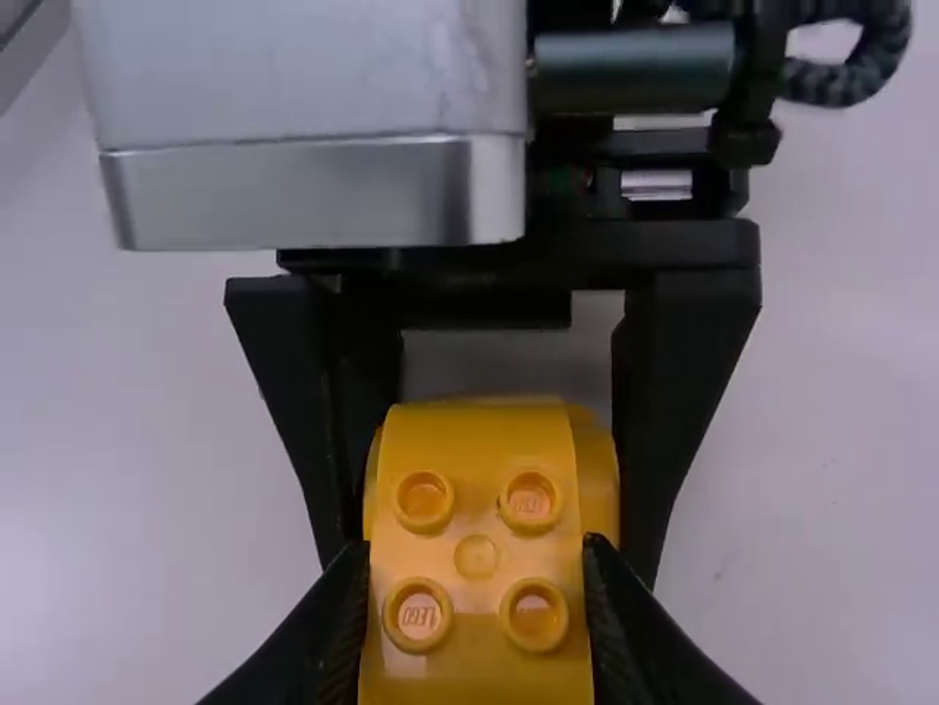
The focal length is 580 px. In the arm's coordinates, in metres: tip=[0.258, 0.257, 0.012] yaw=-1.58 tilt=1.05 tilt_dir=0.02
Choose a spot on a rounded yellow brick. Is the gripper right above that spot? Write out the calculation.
Rounded yellow brick: at (477, 555)
Where the gripper would land: (475, 570)
Offset right in the picture: about 0.001 m
Offset up in the picture: about 0.000 m
Picture right, in the arm's axes = (cos(yaw), sin(yaw)) = (cos(-1.58), sin(-1.58)) = (-0.009, -1.000)
Picture up, in the arm's axes = (-sin(yaw), cos(yaw)) = (1.000, -0.009)
Move = offset right * picture right + offset up * picture up = 0.001 * (-0.009, -1.000) + 0.000 * (1.000, -0.009) = (0.000, -0.001) m
Target = tip + move = (0.258, 0.257) + (0.000, -0.001) = (0.258, 0.256) m
Distance to move = sqrt(0.000^2 + (-0.001)^2) = 0.001 m
Lined up (within 0.02 m)? 0.001 < 0.02, so yes
